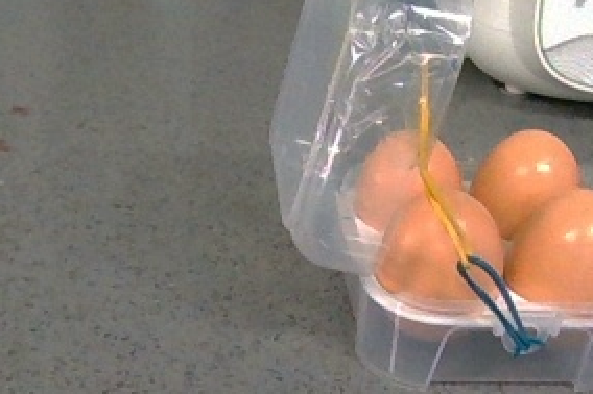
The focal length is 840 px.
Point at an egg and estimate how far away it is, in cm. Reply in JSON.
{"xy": [573, 255], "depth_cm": 26.5}
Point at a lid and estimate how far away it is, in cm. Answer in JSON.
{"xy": [387, 13], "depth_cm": 21.9}
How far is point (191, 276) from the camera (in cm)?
33.3
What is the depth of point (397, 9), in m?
0.219
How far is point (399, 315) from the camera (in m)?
0.264
